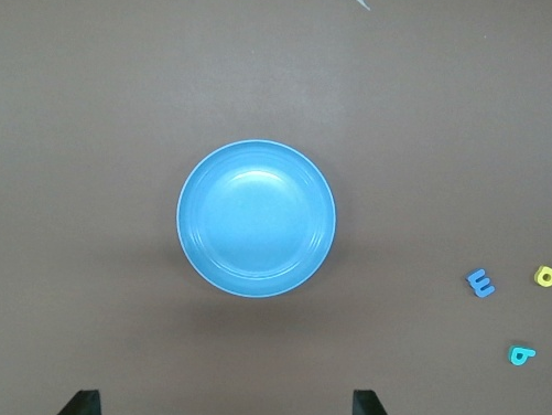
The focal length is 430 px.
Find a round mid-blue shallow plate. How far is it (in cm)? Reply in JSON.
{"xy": [257, 216], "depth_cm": 54.8}
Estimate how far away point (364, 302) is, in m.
0.573
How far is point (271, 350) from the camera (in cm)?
58.6
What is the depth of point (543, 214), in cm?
54.9
